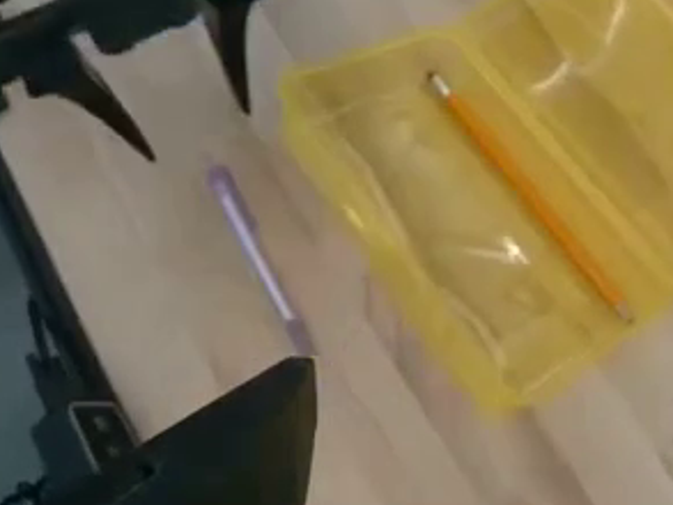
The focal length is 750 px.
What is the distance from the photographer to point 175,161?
0.491 metres

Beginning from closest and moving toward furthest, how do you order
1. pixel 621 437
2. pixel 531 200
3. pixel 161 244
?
1. pixel 621 437
2. pixel 531 200
3. pixel 161 244

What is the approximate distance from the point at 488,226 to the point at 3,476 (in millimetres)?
1279

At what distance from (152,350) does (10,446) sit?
1128 millimetres

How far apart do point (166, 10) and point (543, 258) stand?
0.232 metres

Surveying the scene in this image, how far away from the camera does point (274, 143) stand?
0.476 meters

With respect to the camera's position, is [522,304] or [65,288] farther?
[65,288]

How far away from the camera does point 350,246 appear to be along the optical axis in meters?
0.445

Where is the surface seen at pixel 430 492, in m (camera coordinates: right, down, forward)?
(0.052, 0.130, 0.398)

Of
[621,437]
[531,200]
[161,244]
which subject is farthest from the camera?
[161,244]

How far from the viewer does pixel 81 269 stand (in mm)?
489

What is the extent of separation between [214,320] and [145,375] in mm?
52

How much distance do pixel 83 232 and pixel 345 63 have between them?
0.197 meters

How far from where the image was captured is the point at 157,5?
337mm

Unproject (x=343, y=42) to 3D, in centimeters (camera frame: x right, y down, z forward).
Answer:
(0.6, -13.4, 48.2)

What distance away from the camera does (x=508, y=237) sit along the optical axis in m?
0.421

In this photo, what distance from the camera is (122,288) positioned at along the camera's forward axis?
1.567 ft

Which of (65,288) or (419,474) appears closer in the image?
(419,474)

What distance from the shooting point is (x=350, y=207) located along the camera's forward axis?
1.479 feet

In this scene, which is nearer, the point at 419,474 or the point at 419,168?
the point at 419,474

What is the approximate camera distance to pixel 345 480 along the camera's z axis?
1.350ft

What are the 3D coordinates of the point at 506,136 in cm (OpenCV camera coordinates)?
(10.2, -6.9, 43.7)

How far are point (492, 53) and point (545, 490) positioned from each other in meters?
0.259
